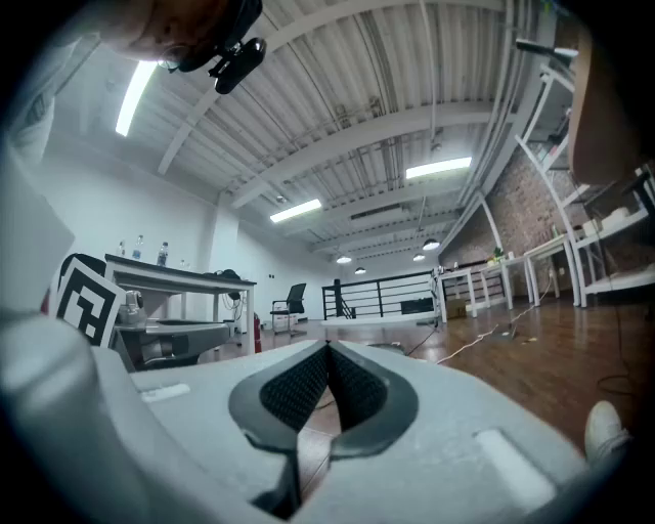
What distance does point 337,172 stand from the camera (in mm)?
2750

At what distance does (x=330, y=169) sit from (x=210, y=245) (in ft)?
9.255

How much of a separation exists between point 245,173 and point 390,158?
2775 millimetres

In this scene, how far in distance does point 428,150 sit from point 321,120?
197.3 centimetres

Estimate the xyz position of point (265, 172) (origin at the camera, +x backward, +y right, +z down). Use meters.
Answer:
(-2.552, -1.219, -1.718)

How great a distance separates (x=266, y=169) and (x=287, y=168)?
47.2 cm

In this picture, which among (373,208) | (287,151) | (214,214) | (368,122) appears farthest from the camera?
(373,208)

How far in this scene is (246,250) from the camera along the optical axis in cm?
358.7

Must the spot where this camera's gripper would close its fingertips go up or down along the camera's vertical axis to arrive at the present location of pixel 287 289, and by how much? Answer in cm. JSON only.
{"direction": "down", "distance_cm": 75.2}

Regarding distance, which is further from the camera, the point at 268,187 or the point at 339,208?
the point at 339,208

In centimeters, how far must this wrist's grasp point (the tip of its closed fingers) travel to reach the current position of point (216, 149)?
328.1

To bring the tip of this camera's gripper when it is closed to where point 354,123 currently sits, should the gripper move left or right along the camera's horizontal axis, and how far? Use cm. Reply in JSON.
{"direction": "right", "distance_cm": 38.0}

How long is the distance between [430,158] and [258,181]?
10.989 feet

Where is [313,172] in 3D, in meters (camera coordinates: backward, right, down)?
(-2.635, -0.303, -1.698)

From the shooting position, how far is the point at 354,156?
7.527ft

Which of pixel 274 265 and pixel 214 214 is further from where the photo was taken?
pixel 274 265

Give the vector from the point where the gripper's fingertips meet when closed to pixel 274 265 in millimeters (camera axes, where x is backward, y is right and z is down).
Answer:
(-4265, -1611, 27)

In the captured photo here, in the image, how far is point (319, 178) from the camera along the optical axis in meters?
2.864

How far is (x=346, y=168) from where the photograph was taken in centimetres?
266.8

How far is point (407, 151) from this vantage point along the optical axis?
2.261 metres

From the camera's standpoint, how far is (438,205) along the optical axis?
3240 mm

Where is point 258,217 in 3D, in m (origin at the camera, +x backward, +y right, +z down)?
(-3.894, -1.951, -1.242)

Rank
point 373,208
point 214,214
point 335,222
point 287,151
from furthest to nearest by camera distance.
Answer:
point 335,222 > point 373,208 > point 214,214 > point 287,151

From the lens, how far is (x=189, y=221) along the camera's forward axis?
229.2 centimetres

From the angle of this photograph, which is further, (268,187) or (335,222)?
(335,222)

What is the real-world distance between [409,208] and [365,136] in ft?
7.183

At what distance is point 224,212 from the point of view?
9.443 ft
